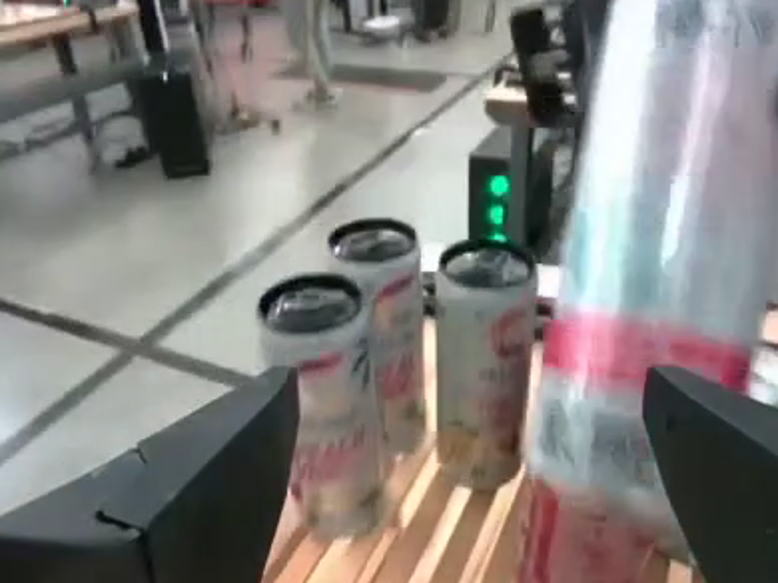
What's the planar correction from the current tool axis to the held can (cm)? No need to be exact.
right 5 cm, up 1 cm
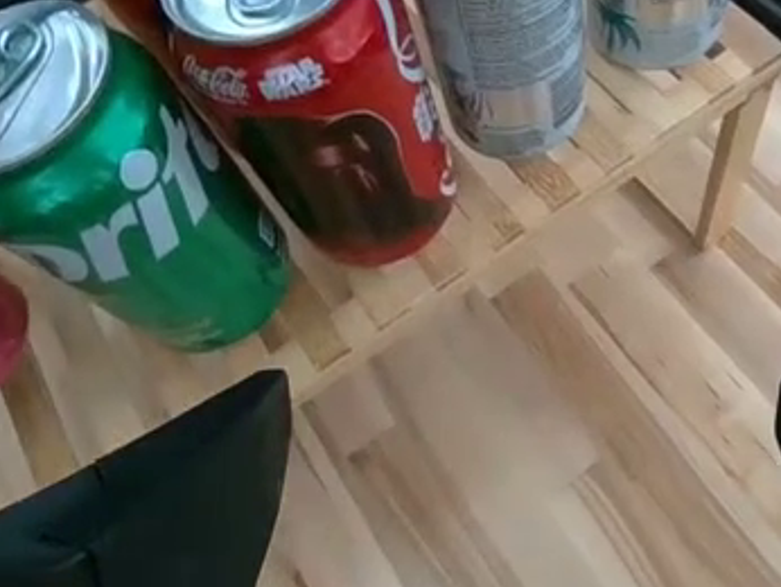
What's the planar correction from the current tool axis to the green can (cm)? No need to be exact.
left 11 cm, up 1 cm
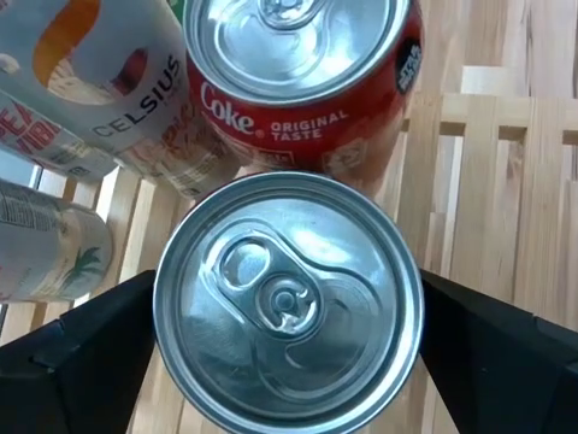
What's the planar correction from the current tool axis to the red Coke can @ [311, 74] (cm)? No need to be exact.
right 0 cm, up 6 cm
